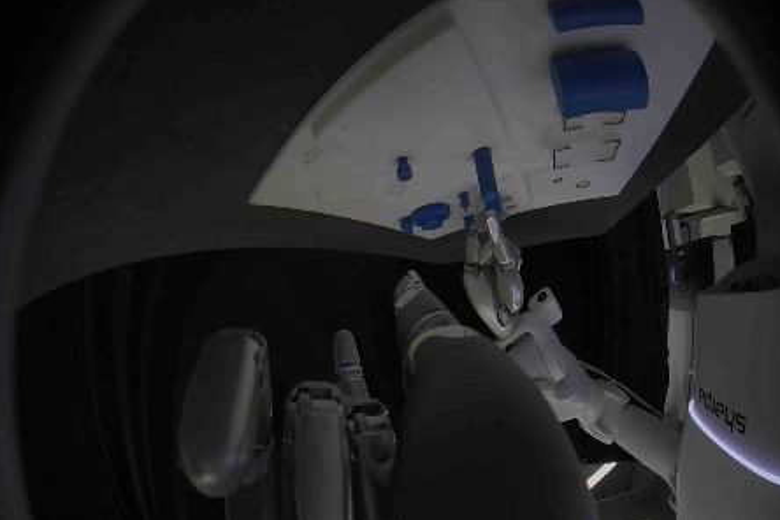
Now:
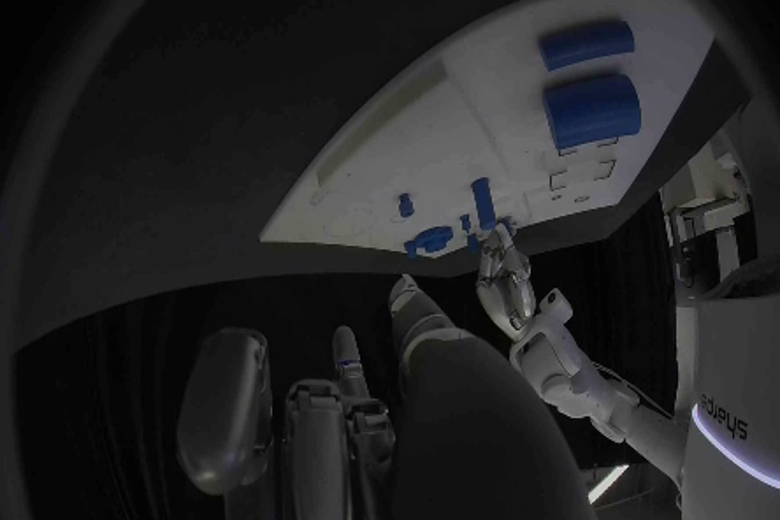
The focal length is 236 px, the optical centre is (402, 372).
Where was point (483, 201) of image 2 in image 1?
[486, 174]
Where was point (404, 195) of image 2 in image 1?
[403, 159]
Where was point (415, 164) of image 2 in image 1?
[416, 122]
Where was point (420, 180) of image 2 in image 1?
[421, 142]
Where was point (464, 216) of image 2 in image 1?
[463, 194]
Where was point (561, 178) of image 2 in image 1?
[565, 155]
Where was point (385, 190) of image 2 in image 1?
[383, 152]
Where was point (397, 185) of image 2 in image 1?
[396, 146]
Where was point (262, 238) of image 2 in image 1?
[252, 200]
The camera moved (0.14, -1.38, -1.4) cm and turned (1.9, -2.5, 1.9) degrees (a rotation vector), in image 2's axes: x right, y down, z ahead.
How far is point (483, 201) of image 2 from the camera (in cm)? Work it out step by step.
In image 1: (486, 174)
Lens distortion: too large to triangulate
Depth ≈ 18.4 cm
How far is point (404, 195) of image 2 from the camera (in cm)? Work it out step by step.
In image 1: (403, 159)
Lens distortion: too large to triangulate
Depth ≈ 18.8 cm
